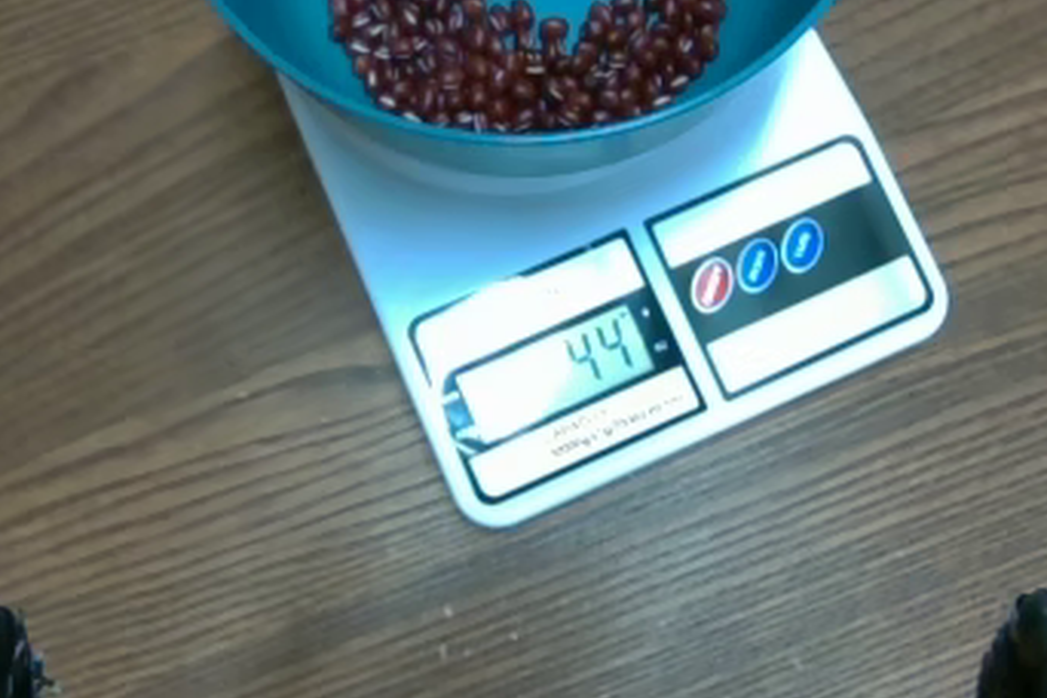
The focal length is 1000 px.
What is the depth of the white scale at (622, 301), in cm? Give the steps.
Real span ≈ 15.0 cm
Edges: (378, 311), (858, 111)
Span in pixels = √((858 - 378)² + (311 - 111)²) = 520 px
Distance = focal length × real span / span in pixels = 1000 × 15.0 / 520 = 28.8 cm
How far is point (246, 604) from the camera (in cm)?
28.1
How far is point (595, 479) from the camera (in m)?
0.274
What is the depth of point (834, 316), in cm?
28.2
